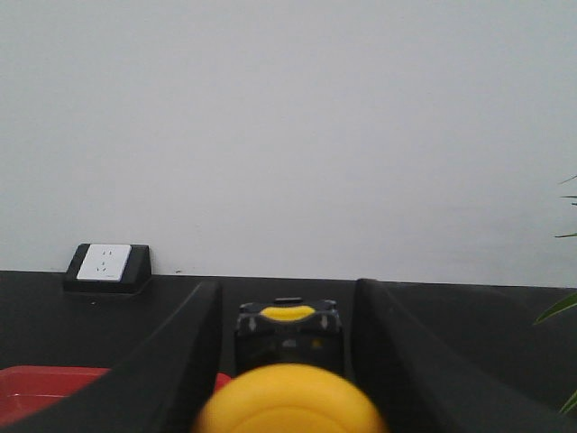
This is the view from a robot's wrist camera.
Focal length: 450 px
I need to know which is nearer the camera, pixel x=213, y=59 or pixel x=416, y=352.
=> pixel x=416, y=352
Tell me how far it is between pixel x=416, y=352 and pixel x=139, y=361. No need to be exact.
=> 5 centimeters
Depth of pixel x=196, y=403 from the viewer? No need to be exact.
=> 9 centimeters
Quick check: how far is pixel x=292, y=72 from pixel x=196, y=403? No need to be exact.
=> 78 centimeters
